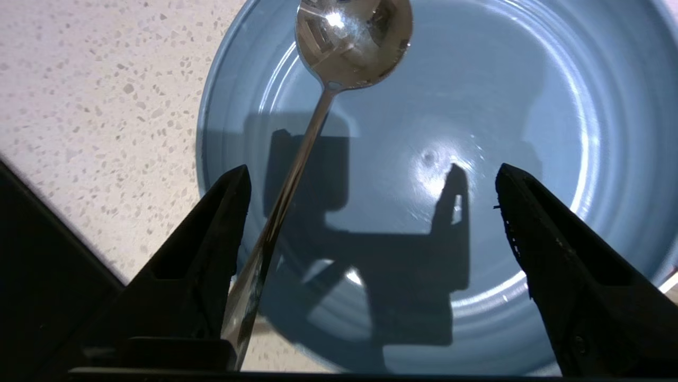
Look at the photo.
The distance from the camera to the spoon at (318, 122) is 0.17 m.
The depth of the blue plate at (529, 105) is 0.16 m.
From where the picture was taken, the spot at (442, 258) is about 0.17 m away.
